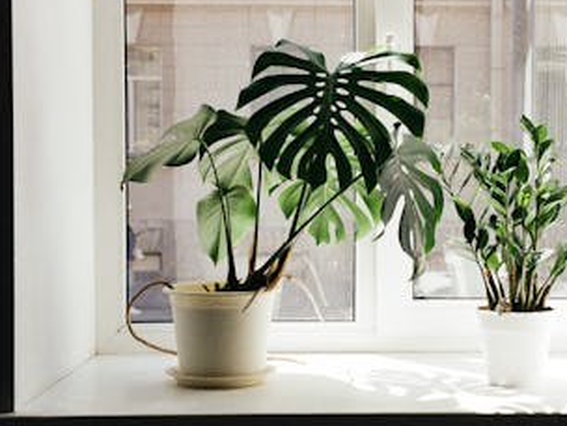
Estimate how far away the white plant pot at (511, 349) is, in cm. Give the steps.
Opposite edges: (515, 312), (515, 389)
True size ≈ 13.8 cm
Size in pixels = 389 − 312 = 77 px
Focal length ≈ 1010 px
Depth = focal length × true size ÷ size in pixels = 1010 × 13.8 ÷ 77 = 181.0 cm
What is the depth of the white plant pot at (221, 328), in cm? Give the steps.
Opposite edges: (168, 297), (275, 297)
True size ≈ 18.8 cm
Size in pixels = 275 − 168 = 107 px
Depth = focal length × true size ÷ size in pixels = 1010 × 18.8 ÷ 107 = 177.5 cm
